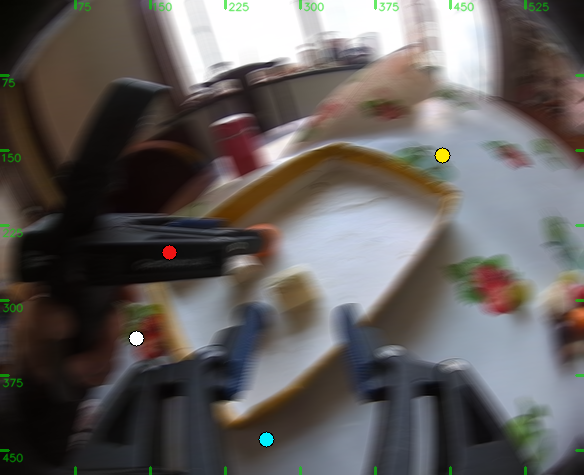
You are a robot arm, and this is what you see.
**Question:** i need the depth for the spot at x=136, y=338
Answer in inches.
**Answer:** 8.0

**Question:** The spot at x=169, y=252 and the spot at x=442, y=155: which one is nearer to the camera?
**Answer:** spot at x=169, y=252

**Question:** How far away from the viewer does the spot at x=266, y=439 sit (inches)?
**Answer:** 4.6

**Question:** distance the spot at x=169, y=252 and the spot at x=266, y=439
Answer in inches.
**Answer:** 5.6

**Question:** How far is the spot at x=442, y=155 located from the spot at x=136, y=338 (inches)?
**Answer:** 19.1

